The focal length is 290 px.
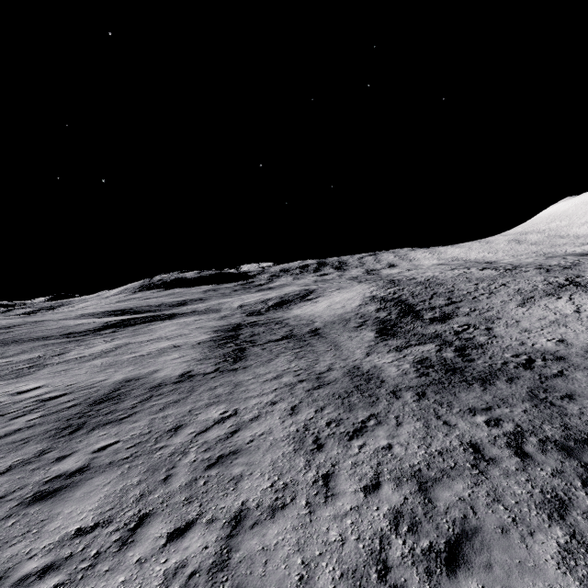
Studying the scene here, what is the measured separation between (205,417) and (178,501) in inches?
167

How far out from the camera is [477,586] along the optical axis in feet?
14.6

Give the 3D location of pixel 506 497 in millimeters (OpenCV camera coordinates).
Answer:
(4406, 4215, 6090)

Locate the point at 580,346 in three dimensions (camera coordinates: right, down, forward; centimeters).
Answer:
(1586, 293, 1630)

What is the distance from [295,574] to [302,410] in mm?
6028

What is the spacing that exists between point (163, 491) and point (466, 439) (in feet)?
26.6

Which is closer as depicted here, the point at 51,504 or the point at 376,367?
the point at 51,504

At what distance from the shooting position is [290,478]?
720cm

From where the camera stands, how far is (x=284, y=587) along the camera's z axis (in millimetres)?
4652

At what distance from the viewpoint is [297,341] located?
22.6 m

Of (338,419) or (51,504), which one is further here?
(338,419)

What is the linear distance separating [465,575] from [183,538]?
499 cm

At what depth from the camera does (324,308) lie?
37.1m

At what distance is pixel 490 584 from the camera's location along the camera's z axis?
4.45 metres

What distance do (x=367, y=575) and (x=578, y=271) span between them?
50216mm

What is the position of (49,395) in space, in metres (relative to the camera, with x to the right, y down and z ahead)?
(-12.55, 5.20, 15.07)

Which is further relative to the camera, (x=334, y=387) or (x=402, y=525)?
(x=334, y=387)

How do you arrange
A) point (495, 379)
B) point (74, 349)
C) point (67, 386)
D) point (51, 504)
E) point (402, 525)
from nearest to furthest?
point (402, 525)
point (51, 504)
point (495, 379)
point (67, 386)
point (74, 349)

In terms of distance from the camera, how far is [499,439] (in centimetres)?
811

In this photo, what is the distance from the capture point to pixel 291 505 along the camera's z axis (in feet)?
20.7

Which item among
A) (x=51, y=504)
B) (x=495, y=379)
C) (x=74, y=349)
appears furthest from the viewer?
(x=74, y=349)

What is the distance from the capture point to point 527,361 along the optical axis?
14.7 m

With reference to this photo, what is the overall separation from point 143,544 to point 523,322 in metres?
26.8
